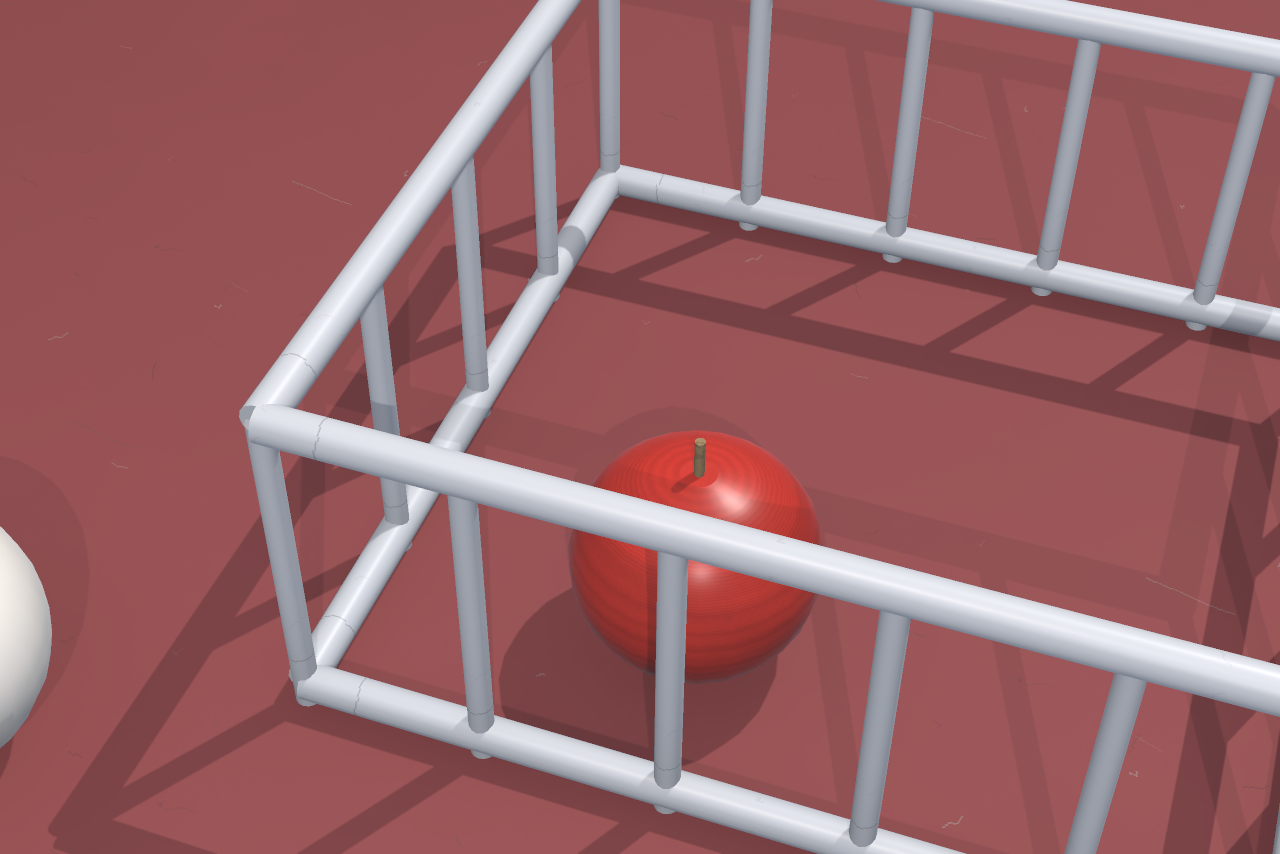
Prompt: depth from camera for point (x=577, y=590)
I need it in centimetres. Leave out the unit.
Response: 45.4

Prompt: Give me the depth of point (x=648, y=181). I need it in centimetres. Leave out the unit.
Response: 59.6

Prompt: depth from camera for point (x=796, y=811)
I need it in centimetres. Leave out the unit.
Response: 43.0

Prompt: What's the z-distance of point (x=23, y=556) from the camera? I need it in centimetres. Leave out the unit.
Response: 43.8

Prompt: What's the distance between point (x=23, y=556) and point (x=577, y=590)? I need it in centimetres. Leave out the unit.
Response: 12.5

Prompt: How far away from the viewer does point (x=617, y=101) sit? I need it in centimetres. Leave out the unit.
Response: 58.1

